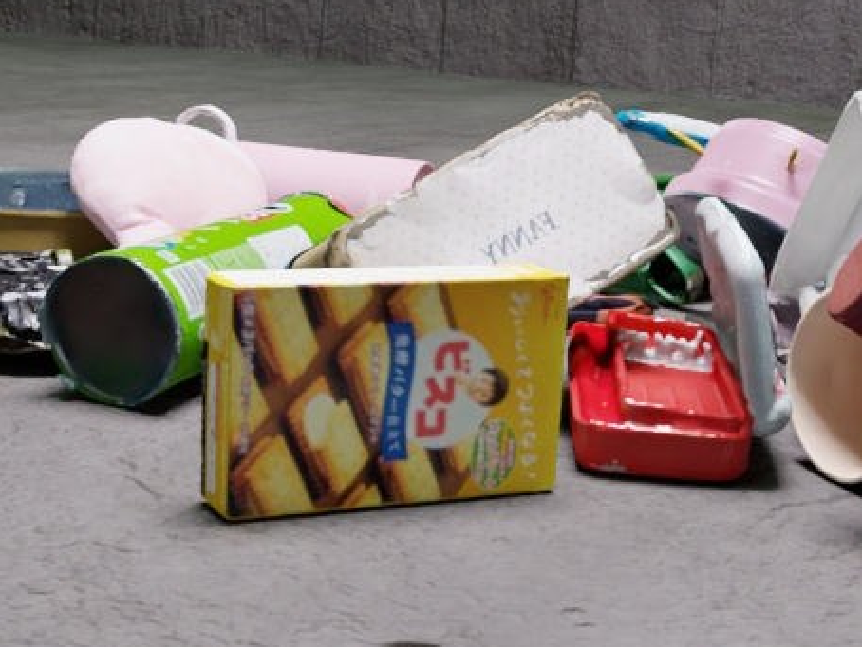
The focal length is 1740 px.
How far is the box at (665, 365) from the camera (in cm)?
78.9
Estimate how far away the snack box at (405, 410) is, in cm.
65.4
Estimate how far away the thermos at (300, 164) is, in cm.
122.2
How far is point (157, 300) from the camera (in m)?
0.825
